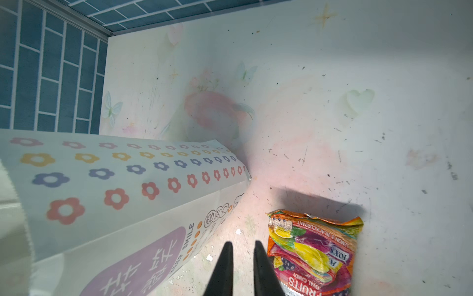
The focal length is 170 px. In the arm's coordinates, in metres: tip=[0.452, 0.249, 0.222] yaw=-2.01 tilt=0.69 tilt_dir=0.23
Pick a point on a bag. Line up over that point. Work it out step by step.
Bag: at (102, 179)
Spot straight below the gripper: (238, 250)
Offset right in the image ≈ -0.086 m
Offset up in the image ≈ 0.036 m
Image right, in the arm's axes = (cos(yaw), sin(yaw)) = (cos(-2.01), sin(-2.01)) = (-0.425, -0.905)
Image up, in the arm's axes = (-sin(yaw), cos(yaw)) = (0.905, -0.425)
Move = offset right × image right + offset up × image up = -0.086 × (-0.425, -0.905) + 0.036 × (0.905, -0.425) = (0.069, 0.063) m
Target = tip + move = (0.452, 0.249) + (0.069, 0.063) = (0.521, 0.312) m
Distance to move = √(0.069² + 0.063²) = 0.093 m
Lined up already (within 0.02 m)? 0.093 ≥ 0.02, so no
